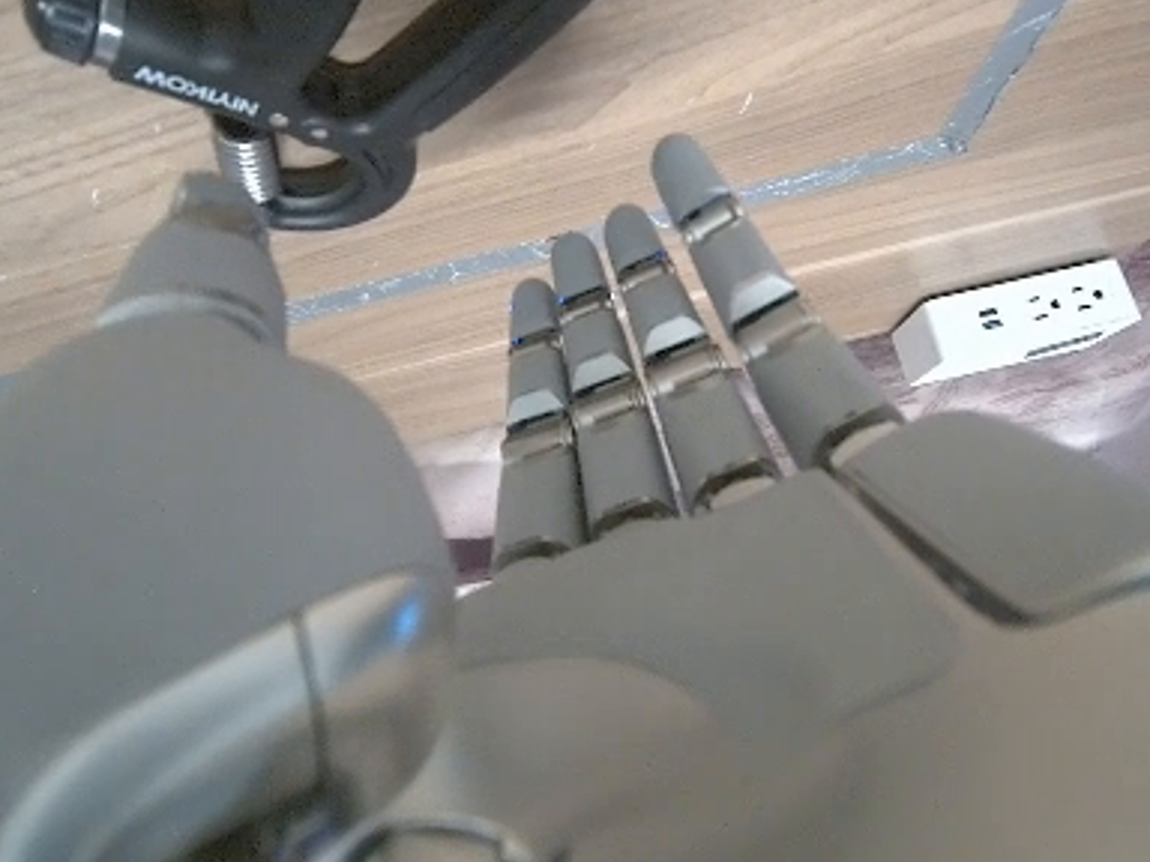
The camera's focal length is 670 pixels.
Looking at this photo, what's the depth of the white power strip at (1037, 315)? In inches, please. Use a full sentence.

Relative to the camera, the white power strip at (1037, 315) sits at a depth of 18.4 in.

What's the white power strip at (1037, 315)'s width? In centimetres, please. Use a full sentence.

The white power strip at (1037, 315) is roughly 5.4 cm across.

